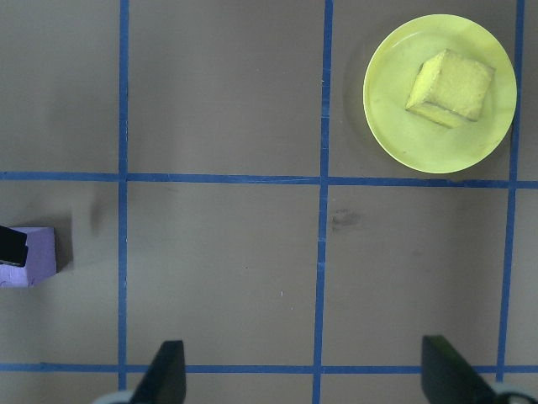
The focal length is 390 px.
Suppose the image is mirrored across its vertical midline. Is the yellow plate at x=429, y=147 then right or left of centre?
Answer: Left.
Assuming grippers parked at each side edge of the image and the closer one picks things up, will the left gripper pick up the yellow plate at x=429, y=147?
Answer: No.
